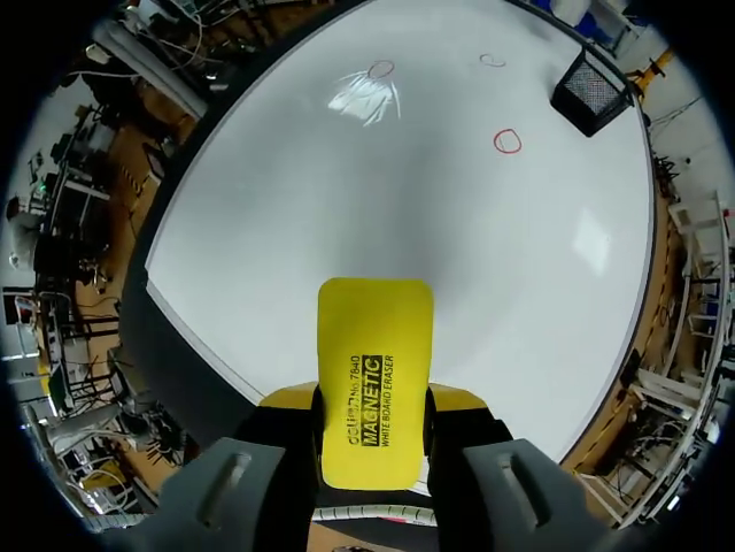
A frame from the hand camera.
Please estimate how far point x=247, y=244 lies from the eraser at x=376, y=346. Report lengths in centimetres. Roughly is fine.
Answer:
~18 centimetres
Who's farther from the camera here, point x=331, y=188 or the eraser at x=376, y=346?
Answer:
Point x=331, y=188, it's more distant.
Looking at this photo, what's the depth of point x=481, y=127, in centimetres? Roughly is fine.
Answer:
Estimated at 19 centimetres.
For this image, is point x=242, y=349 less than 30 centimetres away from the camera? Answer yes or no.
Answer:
yes
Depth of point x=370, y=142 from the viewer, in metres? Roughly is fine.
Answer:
Around 0.20 metres.
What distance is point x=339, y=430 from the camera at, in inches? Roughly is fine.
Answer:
Around 3 inches.
